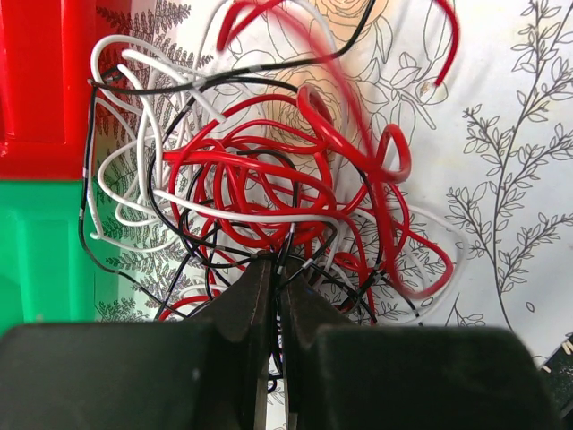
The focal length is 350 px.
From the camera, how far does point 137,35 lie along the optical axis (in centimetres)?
14.2

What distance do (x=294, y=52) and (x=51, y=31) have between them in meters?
0.080

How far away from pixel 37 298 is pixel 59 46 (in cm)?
10.7

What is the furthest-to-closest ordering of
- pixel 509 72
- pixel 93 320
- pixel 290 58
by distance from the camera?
pixel 93 320
pixel 290 58
pixel 509 72

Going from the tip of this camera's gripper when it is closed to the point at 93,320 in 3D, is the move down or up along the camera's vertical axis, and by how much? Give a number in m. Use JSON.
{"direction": "down", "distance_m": 0.034}

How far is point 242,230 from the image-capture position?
0.461 ft

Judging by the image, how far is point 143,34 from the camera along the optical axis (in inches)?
5.57

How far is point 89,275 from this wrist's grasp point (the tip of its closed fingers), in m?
0.088

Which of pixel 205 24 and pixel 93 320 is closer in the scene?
pixel 205 24

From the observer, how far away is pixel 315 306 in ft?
0.285

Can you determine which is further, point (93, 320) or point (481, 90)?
point (93, 320)

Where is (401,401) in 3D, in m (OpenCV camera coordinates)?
(0.010, 0.015, 0.029)

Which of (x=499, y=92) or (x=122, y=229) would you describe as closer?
(x=499, y=92)

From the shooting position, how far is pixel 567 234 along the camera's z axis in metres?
0.111

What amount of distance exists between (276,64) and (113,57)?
6.7cm

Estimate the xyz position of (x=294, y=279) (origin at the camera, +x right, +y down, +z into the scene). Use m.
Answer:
(0.005, 0.019, 0.110)

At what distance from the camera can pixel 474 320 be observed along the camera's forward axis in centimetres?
13.1

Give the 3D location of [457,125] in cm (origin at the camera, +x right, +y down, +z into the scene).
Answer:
(5.8, -3.0, 11.2)

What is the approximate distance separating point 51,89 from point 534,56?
0.502ft

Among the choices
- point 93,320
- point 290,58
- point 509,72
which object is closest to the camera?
point 509,72

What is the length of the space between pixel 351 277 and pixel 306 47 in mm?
87

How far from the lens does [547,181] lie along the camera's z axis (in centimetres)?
10.8

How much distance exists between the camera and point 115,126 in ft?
0.532

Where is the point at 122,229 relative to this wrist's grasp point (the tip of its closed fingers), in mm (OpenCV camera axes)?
(-80, -12, 33)

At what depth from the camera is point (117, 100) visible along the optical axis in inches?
5.40

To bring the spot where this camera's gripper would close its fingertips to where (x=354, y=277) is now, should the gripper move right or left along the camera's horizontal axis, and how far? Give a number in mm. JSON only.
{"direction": "right", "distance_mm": 31}

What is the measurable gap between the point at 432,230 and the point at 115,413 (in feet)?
0.394
